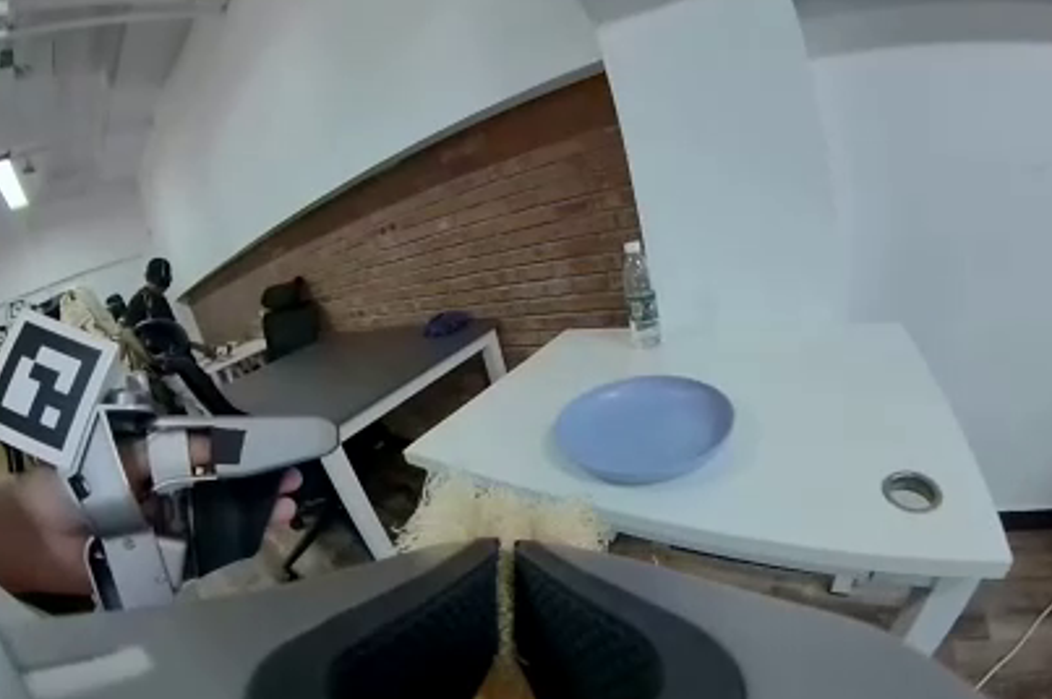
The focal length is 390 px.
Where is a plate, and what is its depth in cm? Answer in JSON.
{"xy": [646, 429], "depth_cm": 54.3}
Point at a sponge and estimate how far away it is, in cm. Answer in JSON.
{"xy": [497, 525], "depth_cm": 11.6}
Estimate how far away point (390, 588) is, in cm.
7.2
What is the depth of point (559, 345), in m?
0.99
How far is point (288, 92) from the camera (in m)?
1.46
